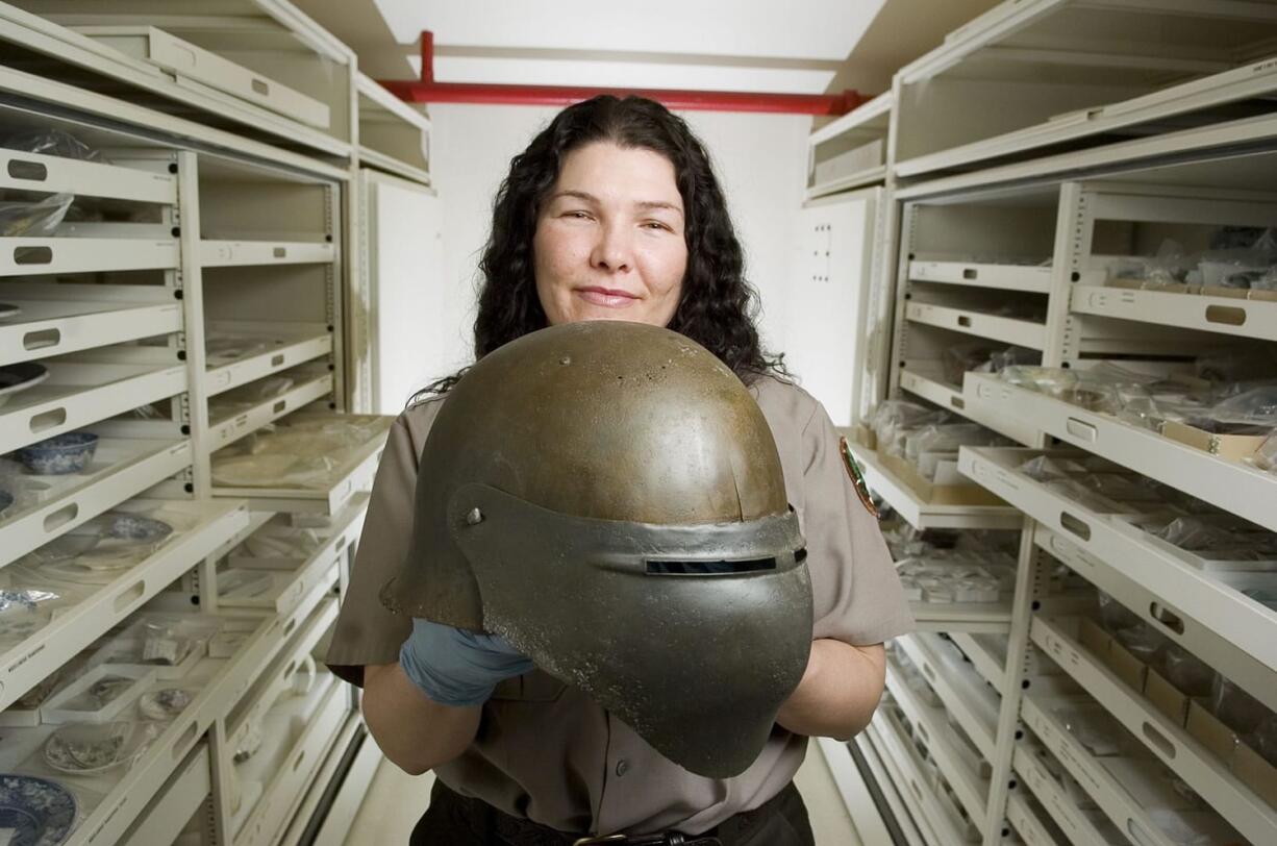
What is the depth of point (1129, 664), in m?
1.645
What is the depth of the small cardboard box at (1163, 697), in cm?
148.4
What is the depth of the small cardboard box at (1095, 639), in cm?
180.2
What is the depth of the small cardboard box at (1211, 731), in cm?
136.0
